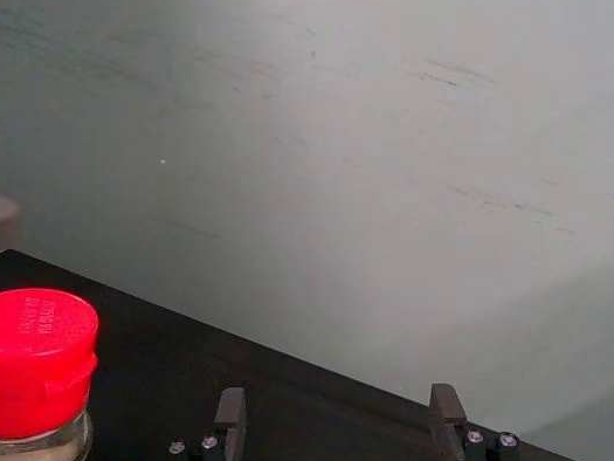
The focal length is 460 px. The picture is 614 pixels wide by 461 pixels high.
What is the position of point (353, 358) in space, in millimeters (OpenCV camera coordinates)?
(75, 207, 744)

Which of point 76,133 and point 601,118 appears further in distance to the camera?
point 76,133

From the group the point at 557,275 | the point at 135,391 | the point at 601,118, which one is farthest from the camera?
the point at 557,275

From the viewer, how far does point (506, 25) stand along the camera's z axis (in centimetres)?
55.0

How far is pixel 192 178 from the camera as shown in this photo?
69.7cm

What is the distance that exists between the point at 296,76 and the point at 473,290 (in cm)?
39.2

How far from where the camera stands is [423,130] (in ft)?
1.991

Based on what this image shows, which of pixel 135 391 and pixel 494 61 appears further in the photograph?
pixel 494 61

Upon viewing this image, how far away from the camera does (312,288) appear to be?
71.7cm

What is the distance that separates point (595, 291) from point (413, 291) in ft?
0.814

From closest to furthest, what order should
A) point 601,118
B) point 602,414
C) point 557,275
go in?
1. point 601,118
2. point 557,275
3. point 602,414

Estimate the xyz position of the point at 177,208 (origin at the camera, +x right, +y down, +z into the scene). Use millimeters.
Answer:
(-203, -34, 720)

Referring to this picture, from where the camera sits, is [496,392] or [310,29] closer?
[310,29]

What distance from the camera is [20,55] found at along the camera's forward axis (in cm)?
68.7

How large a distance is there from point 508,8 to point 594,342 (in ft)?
1.558

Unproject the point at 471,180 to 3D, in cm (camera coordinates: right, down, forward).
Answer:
(22.1, -6.7, 61.7)

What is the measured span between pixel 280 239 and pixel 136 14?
1.227 ft

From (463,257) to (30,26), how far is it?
713mm

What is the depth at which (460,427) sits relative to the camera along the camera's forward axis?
0.140 meters

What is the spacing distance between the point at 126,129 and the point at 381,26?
0.398 m

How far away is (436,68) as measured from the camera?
0.579 m

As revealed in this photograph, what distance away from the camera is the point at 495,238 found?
0.636m

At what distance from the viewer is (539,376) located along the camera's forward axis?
0.694 m
